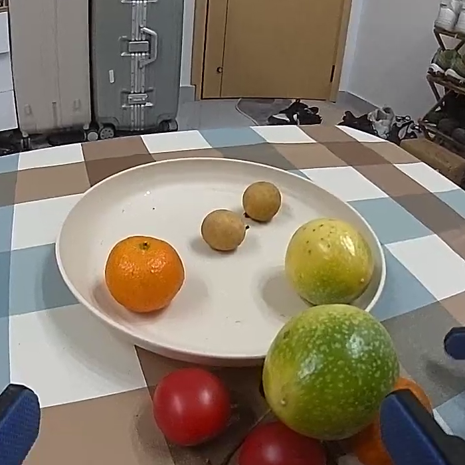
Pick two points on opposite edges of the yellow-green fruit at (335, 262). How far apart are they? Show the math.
Physical size ≈ 6.0 cm
Edges: (284, 262), (375, 262)
Size in the image = 375 - 284 = 91 px
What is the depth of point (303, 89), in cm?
253.6
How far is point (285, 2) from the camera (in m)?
2.099
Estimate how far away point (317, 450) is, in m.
0.168
